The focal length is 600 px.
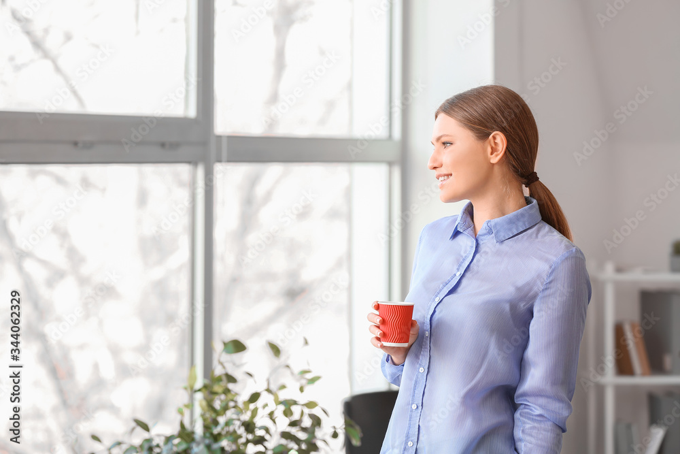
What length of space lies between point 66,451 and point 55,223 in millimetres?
791

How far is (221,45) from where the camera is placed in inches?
92.1

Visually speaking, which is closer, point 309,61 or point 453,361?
point 453,361

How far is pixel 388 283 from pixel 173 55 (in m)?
1.41

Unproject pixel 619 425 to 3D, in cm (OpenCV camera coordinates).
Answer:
(128, 91, 273)

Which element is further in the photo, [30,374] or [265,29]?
[265,29]

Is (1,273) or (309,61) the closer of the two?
(1,273)

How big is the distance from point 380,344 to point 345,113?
1.65 meters

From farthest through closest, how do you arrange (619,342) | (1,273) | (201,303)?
1. (619,342)
2. (201,303)
3. (1,273)

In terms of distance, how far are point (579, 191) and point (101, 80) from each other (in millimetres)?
2008

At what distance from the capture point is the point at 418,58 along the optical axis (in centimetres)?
276

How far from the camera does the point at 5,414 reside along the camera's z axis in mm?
1965

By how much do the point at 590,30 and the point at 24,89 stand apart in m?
2.33

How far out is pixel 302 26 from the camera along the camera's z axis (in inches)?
103

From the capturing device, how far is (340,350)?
2.82m

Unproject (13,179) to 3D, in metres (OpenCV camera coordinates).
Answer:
(-1.07, -0.16, 1.96)

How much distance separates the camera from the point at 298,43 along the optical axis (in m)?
2.60

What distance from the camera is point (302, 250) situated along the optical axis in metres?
2.66

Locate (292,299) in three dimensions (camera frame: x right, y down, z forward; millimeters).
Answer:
(-209, 318, 2633)

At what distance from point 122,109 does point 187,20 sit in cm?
44

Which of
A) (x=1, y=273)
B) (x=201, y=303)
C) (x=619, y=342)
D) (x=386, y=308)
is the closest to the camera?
(x=386, y=308)

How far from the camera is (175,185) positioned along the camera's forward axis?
2291 mm

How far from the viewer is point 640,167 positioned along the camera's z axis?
2.93m
